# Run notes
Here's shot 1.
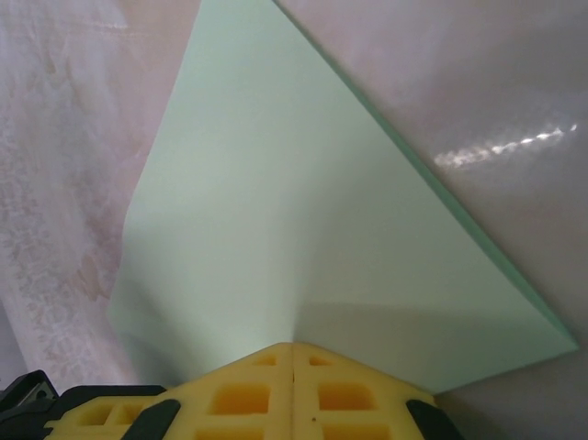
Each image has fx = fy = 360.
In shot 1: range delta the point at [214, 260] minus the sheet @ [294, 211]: 1.1 inches
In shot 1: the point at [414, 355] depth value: 2.7 inches
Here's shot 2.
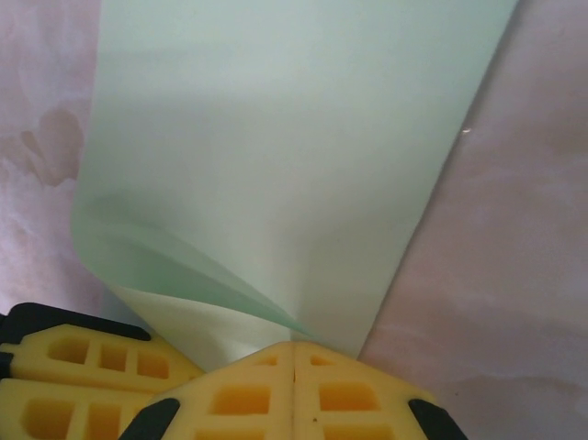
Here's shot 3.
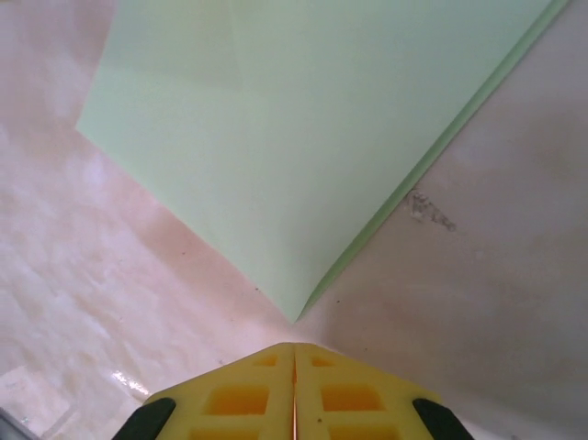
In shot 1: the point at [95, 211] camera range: 6.5 inches
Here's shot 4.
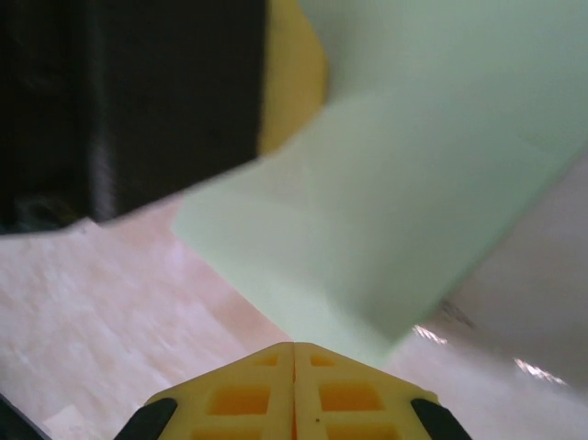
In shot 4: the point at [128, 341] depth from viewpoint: 7.3 inches
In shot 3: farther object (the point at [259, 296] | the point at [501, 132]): The point at [259, 296]
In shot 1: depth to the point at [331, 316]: 3.2 inches
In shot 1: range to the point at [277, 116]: 3.0 inches
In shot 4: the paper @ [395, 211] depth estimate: 4.1 inches
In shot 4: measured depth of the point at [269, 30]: 2.6 inches
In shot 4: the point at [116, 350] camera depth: 7.6 inches
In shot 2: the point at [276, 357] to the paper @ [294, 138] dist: 1.9 inches
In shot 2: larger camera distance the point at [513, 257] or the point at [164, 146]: The point at [164, 146]
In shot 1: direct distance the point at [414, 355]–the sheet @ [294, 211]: 1.5 inches
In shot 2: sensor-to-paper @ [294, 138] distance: 3.1 inches
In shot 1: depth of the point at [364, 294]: 2.9 inches
